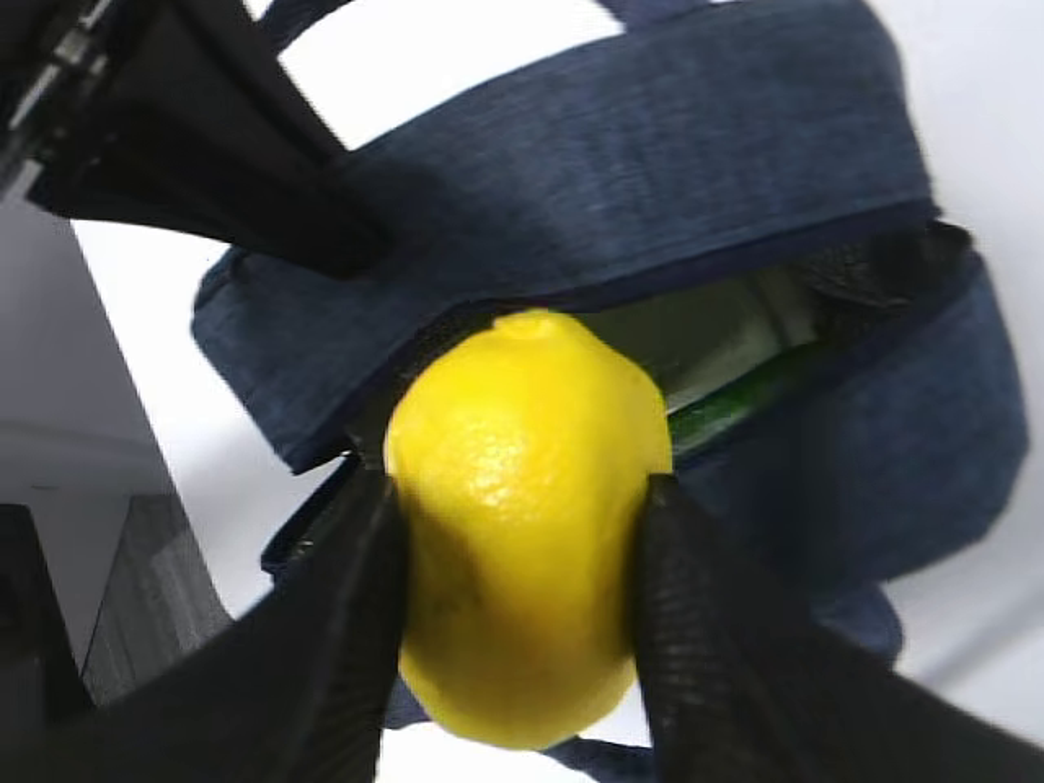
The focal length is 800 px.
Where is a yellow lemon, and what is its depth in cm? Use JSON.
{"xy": [522, 442], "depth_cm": 10.8}
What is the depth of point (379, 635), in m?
0.10
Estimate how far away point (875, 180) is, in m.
0.15
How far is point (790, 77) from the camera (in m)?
0.15
